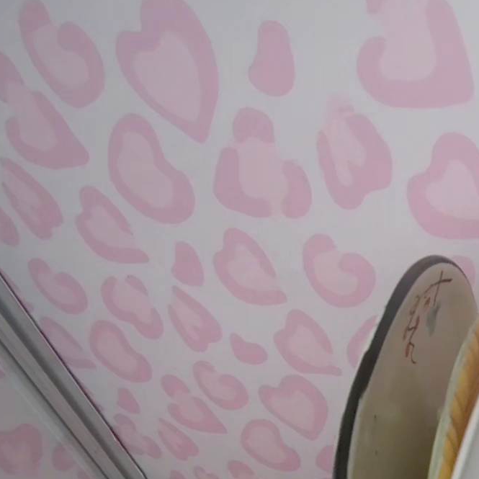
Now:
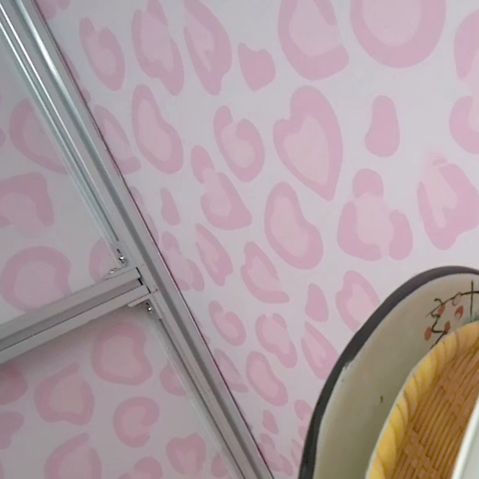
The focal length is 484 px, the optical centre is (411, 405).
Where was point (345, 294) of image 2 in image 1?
[225, 255]
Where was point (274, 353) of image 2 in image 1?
[129, 322]
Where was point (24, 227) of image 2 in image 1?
out of view
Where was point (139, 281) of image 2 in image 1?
out of view
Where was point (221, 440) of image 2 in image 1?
[61, 427]
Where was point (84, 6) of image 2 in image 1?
out of view
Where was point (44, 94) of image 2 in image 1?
out of view
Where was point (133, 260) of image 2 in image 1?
out of view
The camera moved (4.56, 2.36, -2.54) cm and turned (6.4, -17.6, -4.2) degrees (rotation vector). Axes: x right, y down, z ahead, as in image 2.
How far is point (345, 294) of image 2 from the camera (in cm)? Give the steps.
Same point in image 1: (225, 255)
Lens distortion: small, but non-square pixels can throw off triangulation
Estimated depth ~ 45.5 cm
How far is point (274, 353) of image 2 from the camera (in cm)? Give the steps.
Same point in image 1: (129, 322)
Lens distortion: small, but non-square pixels can throw off triangulation
Estimated depth ~ 56.3 cm
